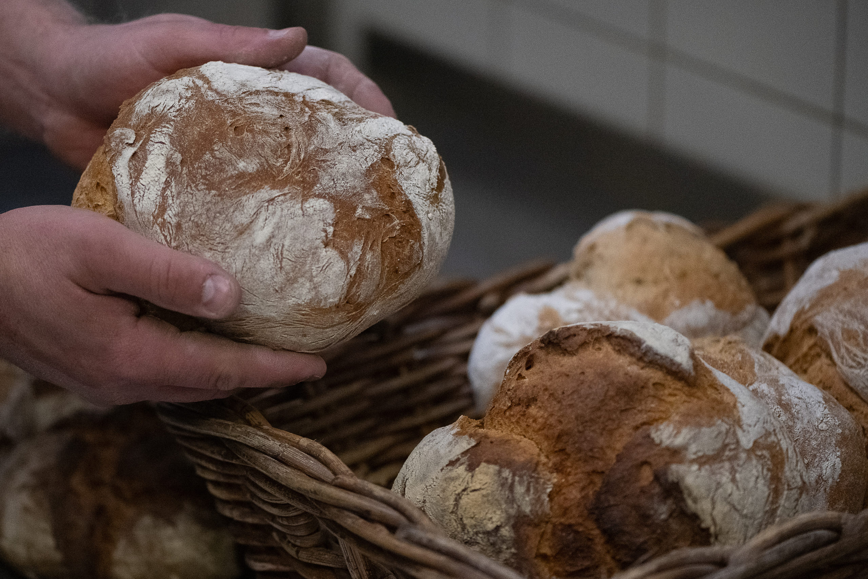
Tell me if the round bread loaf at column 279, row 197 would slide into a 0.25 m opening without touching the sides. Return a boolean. True
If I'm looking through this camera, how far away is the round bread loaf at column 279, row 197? About 0.632 m
